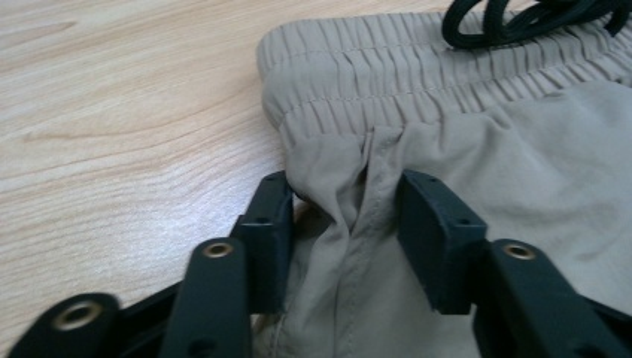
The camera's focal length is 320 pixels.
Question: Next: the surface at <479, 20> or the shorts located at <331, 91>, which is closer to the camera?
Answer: The shorts located at <331, 91>.

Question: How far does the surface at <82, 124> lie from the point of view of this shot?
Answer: 128 millimeters.

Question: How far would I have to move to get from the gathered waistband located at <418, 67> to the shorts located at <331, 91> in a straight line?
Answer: 38 millimeters.

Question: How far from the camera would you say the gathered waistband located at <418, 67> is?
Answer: 126 millimeters.

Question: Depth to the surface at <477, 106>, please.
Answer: 121 millimeters.

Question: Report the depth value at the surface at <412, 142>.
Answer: 106 millimeters.

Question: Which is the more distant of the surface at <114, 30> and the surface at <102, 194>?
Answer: The surface at <114, 30>.

